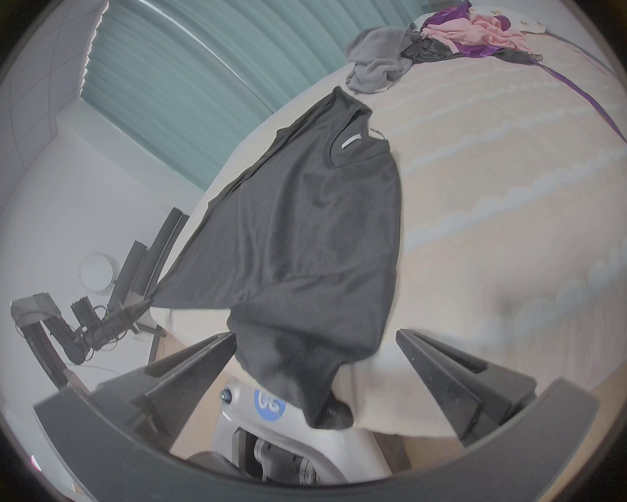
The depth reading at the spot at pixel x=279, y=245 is 20 cm.
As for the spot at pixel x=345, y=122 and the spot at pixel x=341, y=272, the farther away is the spot at pixel x=345, y=122.
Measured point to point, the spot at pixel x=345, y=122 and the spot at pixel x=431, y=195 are 22 cm apart.
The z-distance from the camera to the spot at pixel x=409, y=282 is 11 cm.
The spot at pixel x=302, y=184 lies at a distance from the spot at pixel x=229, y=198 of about 31 cm.
